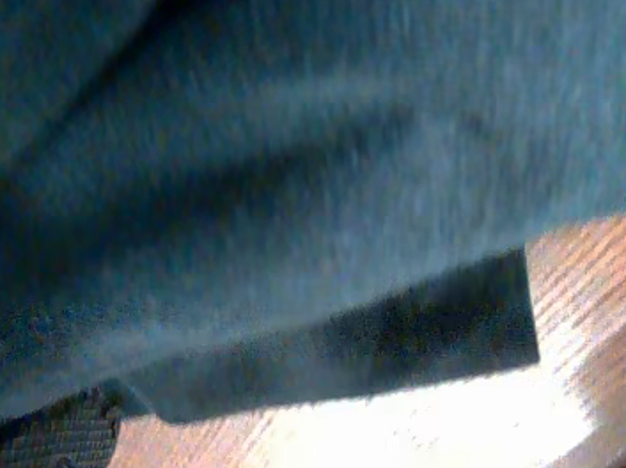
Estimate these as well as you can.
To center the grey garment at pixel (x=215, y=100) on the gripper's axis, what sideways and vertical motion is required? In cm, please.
Left 2.3 cm, up 4.9 cm
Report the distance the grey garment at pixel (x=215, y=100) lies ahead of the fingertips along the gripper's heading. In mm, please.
8 mm
